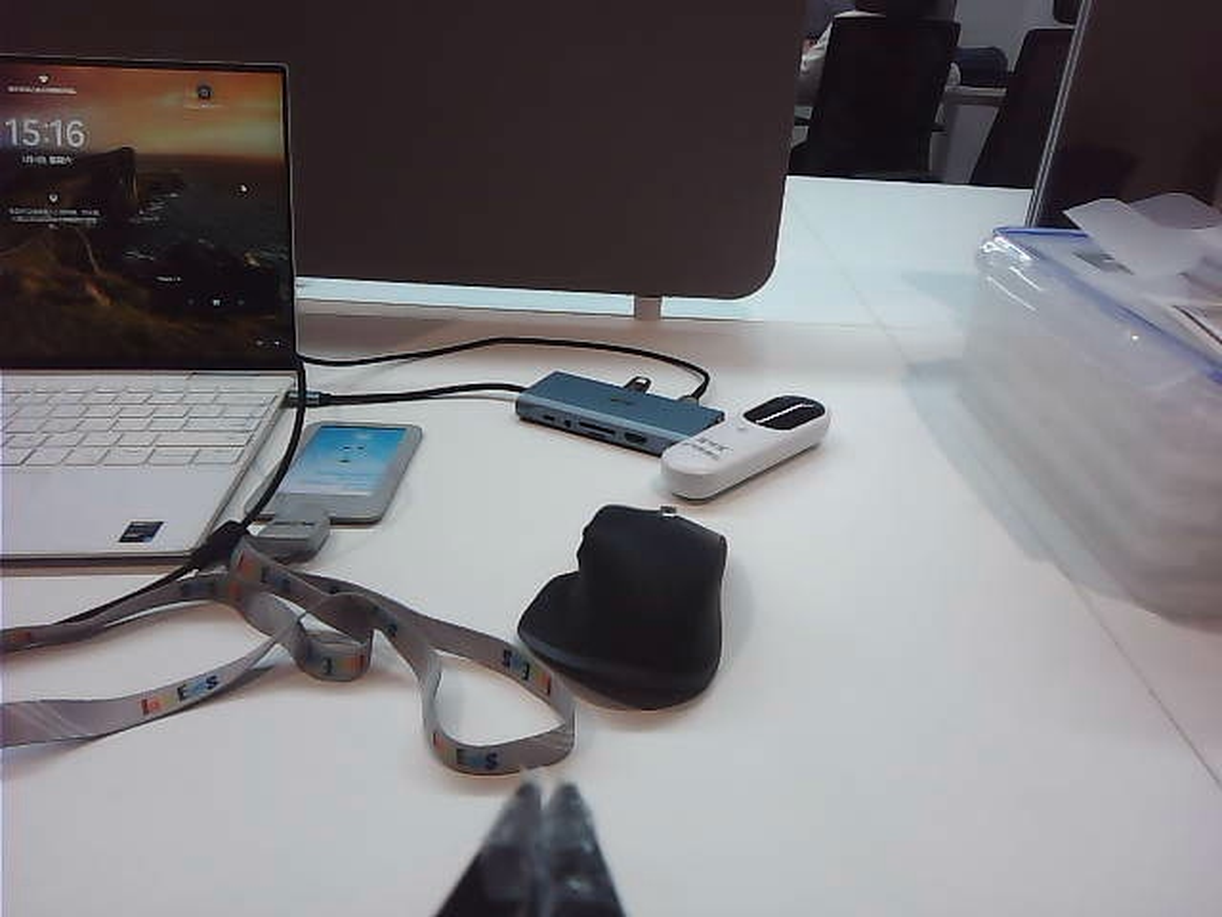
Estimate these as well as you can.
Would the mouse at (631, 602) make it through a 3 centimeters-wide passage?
no
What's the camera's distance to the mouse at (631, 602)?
approx. 13.1 inches
